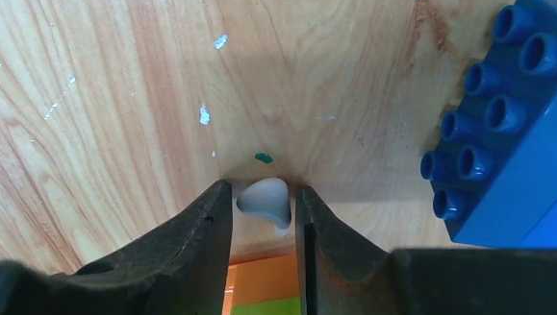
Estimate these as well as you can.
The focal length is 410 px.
Estimate how far from the lens the blue brick at (548, 114) is.
A. 0.063 m
B. 0.045 m
C. 0.088 m
C. 0.088 m

Estimate how far from the lens the small white earbud at (262, 197) is.
A. 0.250 m
B. 0.141 m
B. 0.141 m

Estimate how far from the lens point (210, 270) is.
A. 0.062 m
B. 0.036 m
C. 0.106 m
C. 0.106 m

Estimate how far from the lens point (321, 137) is.
A. 0.210 m
B. 0.087 m
C. 0.056 m
D. 0.135 m
D. 0.135 m

Estimate how far from the lens point (360, 252) is.
A. 0.084 m
B. 0.176 m
A. 0.084 m

Estimate how far from the lens point (242, 106) is.
A. 0.235 m
B. 0.069 m
C. 0.127 m
C. 0.127 m

